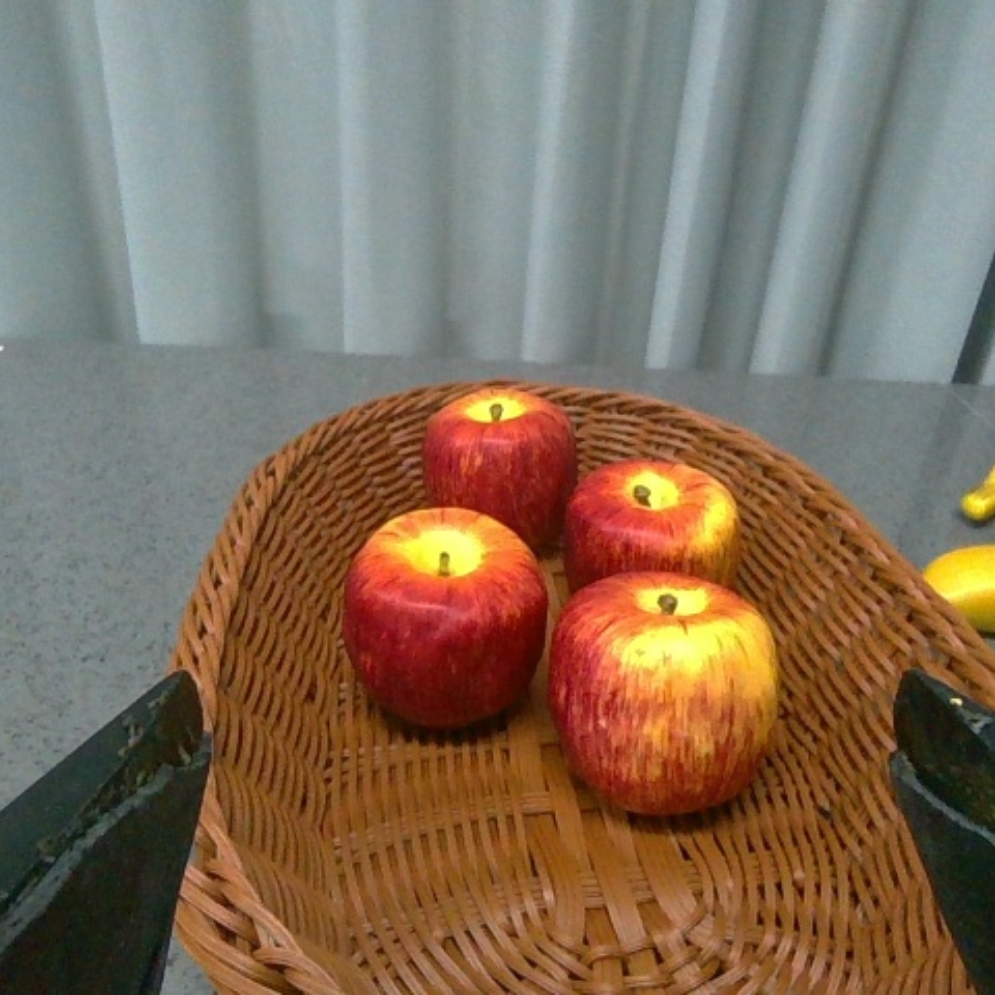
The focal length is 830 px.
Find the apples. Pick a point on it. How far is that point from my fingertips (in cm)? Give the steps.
Where the fingertips would meet: at (532, 684), depth ≈ 10.2 cm
Apples: at (664, 689), depth ≈ 22.3 cm
Ahead = object depth − fingertip depth = 22.3 − 10.2 = 12.1 cm
Right of the fingertips ≈ 4.6 cm
Down from the fingertips ≈ 2.7 cm
Straight-line distance = √(ahead² + right² + down²) = √(12.1² + 4.6² + 2.7²) = 13.2 cm
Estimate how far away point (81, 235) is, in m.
0.669
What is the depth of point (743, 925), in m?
0.225
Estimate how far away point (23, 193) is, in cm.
62.7
